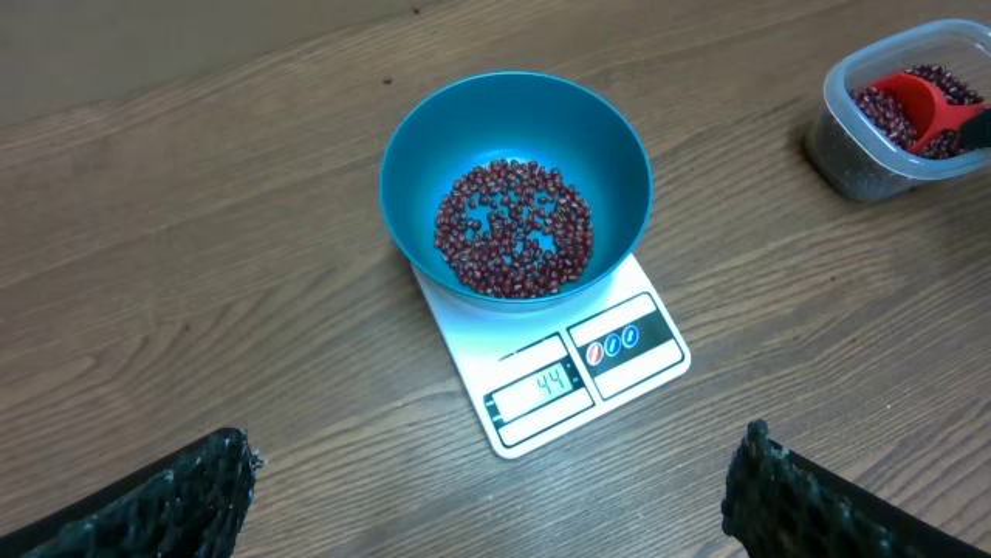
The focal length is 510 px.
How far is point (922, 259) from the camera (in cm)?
39.7
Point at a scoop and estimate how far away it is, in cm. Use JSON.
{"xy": [937, 117], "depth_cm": 37.5}
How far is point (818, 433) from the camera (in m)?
0.345
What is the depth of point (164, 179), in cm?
43.0
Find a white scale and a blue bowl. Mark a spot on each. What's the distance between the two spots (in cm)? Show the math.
White scale: at (555, 363), depth ≈ 34.5 cm
Blue bowl: at (507, 115), depth ≈ 36.2 cm
Gap in the image plane ≈ 17.8 cm
Depth gap = 36.2 - 34.5 = 1.7 cm
Distance = sqrt(gap in the image plane^2 + depth gap^2) = sqrt(17.8^2 + 1.7^2) = 17.9 cm
